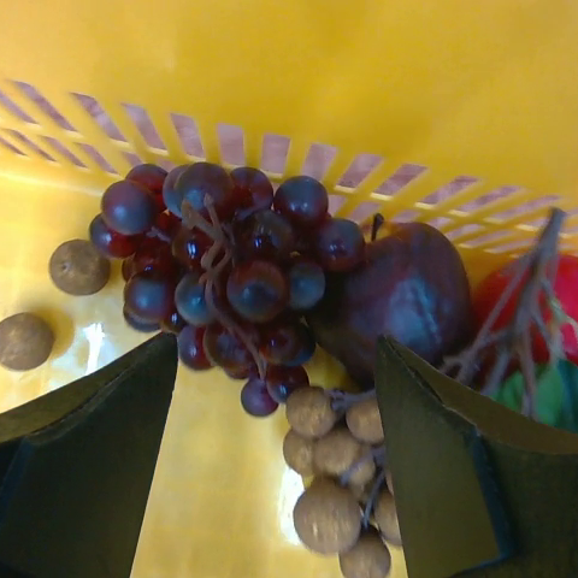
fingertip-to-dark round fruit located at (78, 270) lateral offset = Left 9.6 centimetres.
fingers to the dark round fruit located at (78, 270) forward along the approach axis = 6.7 centimetres.
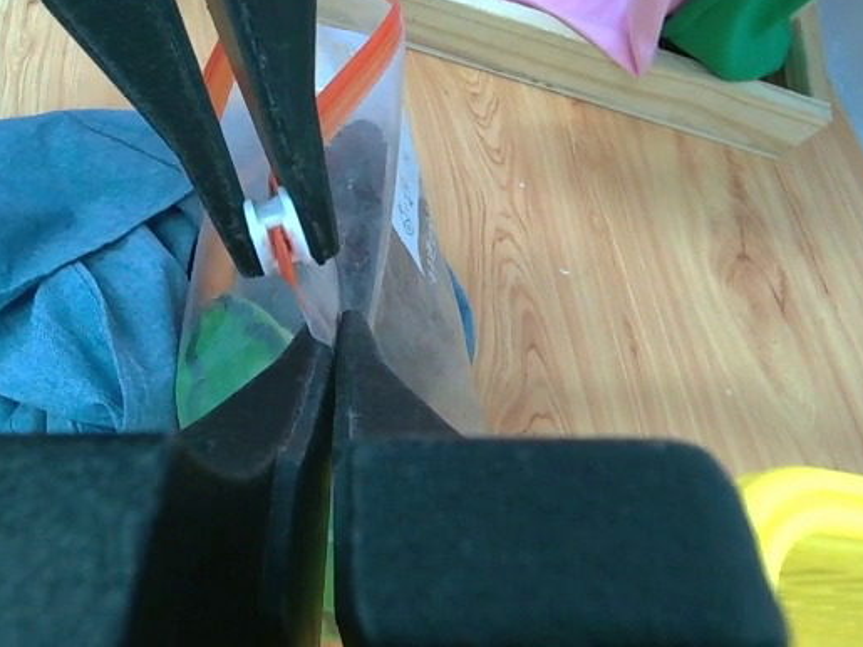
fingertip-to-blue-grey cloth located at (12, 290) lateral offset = Left 13.1 centimetres.
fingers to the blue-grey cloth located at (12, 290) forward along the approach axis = 6.6 centimetres.
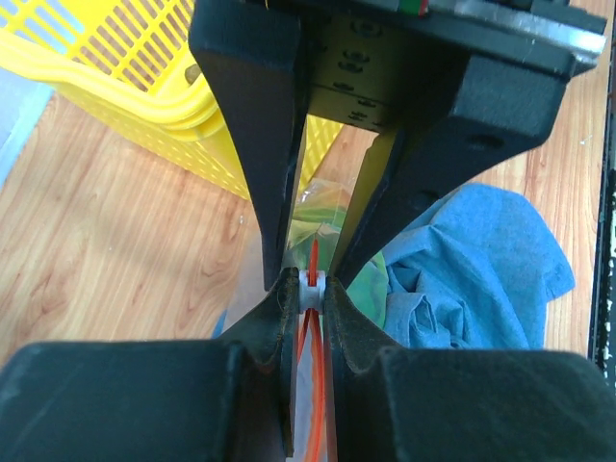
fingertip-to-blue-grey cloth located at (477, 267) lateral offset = Right 13.6 centimetres.
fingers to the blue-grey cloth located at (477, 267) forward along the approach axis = 10.2 centimetres.
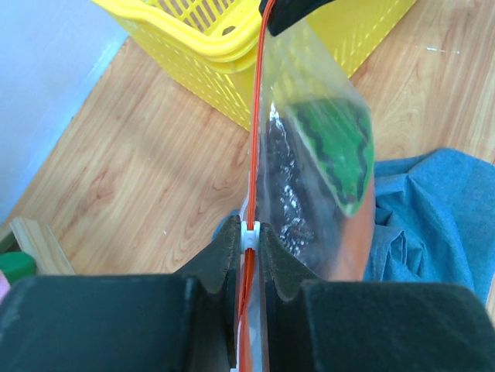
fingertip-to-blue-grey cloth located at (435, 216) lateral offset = Right 18.2 centimetres.
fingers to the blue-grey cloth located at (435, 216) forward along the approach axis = 9.3 centimetres.
